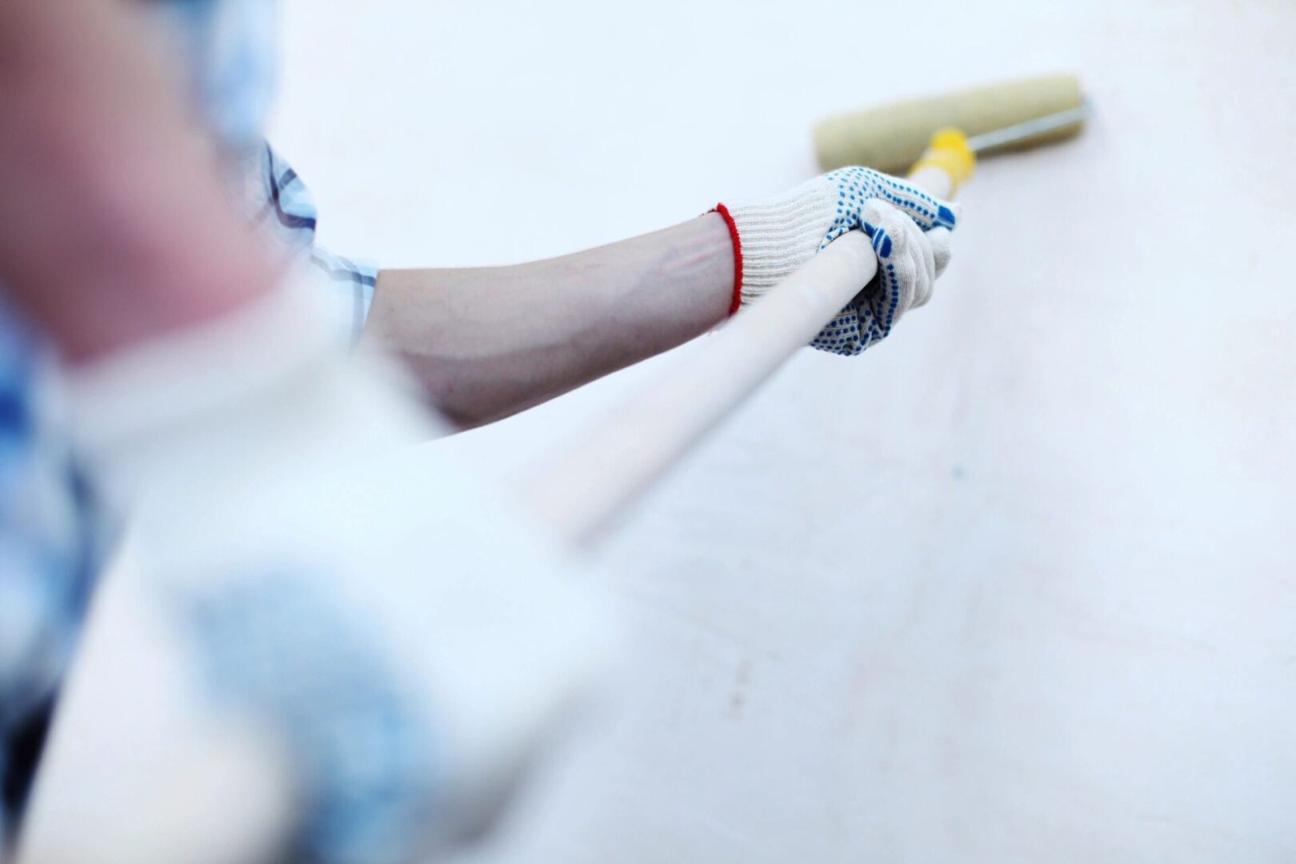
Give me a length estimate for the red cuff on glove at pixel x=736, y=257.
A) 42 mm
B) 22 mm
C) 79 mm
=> C) 79 mm
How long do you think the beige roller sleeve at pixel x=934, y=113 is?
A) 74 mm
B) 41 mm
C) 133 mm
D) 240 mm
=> D) 240 mm
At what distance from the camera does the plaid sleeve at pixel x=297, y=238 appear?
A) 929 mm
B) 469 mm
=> A) 929 mm
